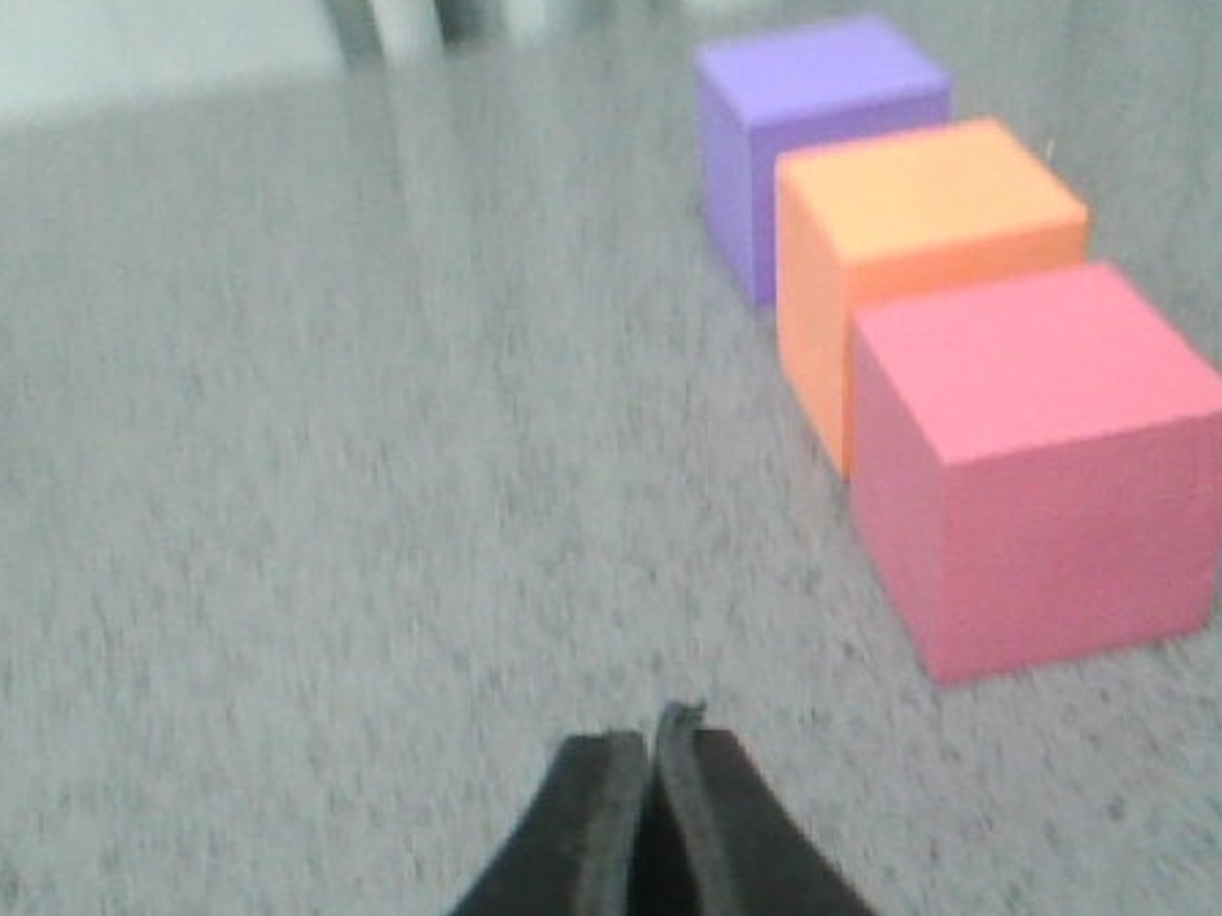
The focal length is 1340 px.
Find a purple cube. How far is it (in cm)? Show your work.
Position in the image: (835, 80)
Edge pixels: (705, 207), (881, 23)
Apparent span = √((881 − 705)² + (207 − 23)²) = 255 px
Physical span ≈ 7.8 cm
Depth = focal length × physical span ÷ apparent span = 1340 × 7.8 ÷ 255 = 41.0 cm
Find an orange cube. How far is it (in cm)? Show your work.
Position in the image: (930, 209)
Edge pixels: (779, 349), (1013, 134)
Apparent span = √((1013 − 779)² + (349 − 134)²) = 318 px
Physical span ≈ 8.1 cm
Depth = focal length × physical span ÷ apparent span = 1340 × 8.1 ÷ 318 = 34.1 cm
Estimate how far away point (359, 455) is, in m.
0.371
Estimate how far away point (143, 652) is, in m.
0.316
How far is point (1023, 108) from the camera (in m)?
0.510
